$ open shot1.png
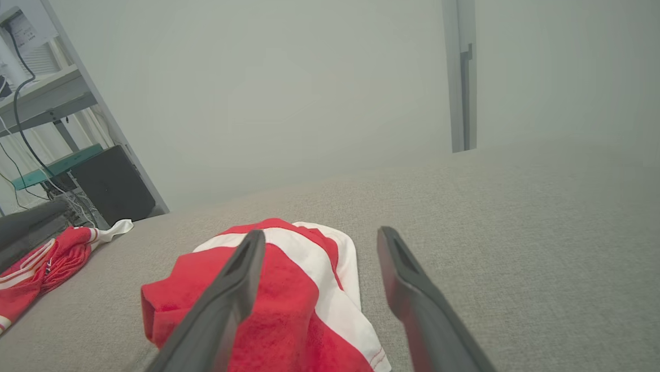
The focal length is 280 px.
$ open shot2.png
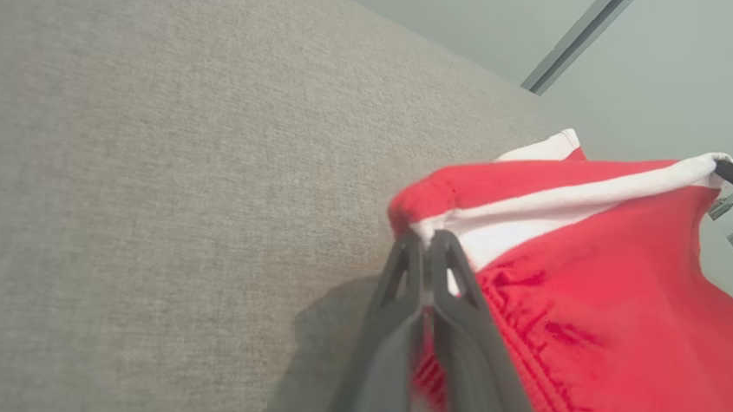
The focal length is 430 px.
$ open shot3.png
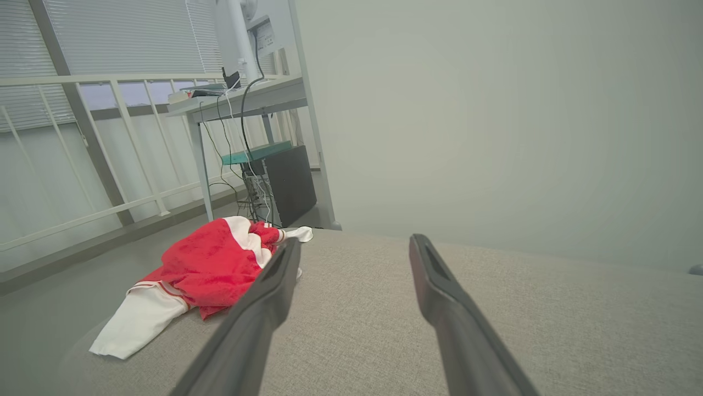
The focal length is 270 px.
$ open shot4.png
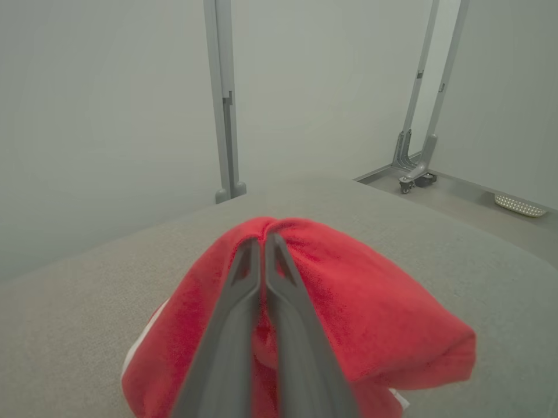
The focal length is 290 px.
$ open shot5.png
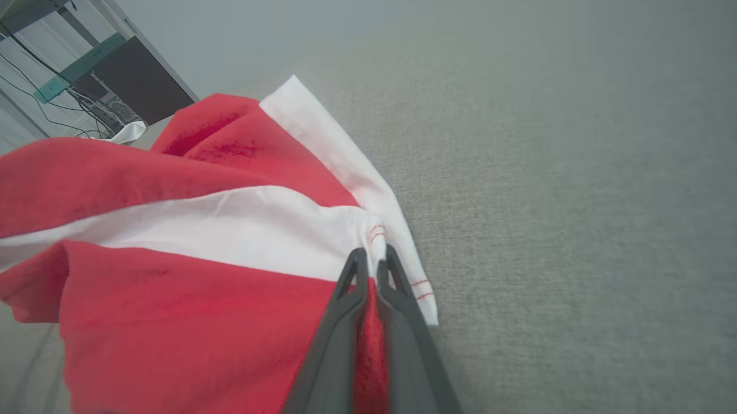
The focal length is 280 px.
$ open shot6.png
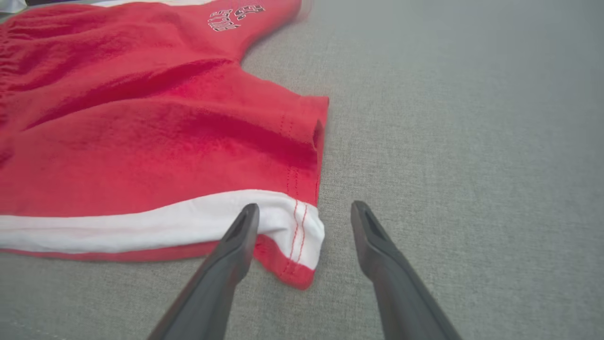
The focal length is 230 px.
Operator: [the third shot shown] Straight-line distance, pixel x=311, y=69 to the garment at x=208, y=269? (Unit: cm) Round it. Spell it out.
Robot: Sixty-nine centimetres.
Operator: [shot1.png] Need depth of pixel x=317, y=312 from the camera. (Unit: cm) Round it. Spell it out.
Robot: Twenty centimetres.
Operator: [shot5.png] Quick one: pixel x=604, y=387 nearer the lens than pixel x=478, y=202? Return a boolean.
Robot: True
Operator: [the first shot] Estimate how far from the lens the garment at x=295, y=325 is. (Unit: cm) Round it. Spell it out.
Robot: Seventeen centimetres.
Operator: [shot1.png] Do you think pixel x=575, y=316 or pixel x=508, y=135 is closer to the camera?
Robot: Pixel x=575, y=316.
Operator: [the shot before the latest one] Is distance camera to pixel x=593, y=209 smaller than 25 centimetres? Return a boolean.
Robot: True
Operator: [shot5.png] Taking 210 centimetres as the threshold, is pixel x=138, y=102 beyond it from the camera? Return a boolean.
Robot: False
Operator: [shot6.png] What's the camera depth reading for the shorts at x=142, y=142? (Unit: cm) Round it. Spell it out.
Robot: Fifteen centimetres.
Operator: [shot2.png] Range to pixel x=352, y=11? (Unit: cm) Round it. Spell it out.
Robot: Thirty-one centimetres.
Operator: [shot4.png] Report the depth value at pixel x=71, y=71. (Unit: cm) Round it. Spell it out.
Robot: Fifty-one centimetres.
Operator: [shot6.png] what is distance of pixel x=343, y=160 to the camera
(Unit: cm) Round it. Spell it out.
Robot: Fifteen centimetres.
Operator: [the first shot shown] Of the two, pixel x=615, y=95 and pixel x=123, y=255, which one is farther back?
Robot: Pixel x=615, y=95.
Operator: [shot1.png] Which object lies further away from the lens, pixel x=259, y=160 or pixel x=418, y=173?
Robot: Pixel x=259, y=160.
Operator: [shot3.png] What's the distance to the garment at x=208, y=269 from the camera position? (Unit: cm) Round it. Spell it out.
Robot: Forty centimetres.
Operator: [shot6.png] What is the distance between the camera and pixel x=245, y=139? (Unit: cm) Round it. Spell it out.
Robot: Thirteen centimetres.
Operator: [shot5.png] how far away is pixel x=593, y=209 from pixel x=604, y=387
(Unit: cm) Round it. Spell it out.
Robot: Six centimetres.
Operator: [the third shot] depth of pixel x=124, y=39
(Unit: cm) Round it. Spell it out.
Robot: One hundred ninety-eight centimetres.
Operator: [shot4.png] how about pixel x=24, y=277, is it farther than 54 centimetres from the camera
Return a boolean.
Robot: False
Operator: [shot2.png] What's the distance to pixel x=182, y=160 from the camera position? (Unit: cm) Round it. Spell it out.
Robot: Sixteen centimetres.
